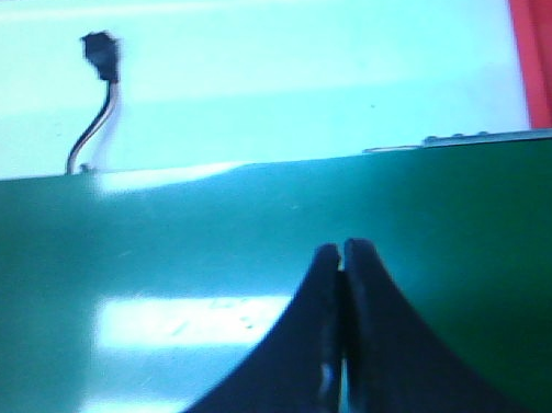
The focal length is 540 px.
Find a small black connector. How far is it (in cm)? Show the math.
Location: (99, 45)
Edges: (99, 33), (103, 79)
Size in pixels = √((103 − 99)² + (79 − 33)²) = 46 px
Actual size ≈ 3.4 cm
Distance = focal length × actual size ÷ size in pixels = 540 × 3.4 ÷ 46 = 39.9 cm
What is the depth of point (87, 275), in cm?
28.3
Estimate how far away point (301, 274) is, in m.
0.275
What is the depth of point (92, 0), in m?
0.425
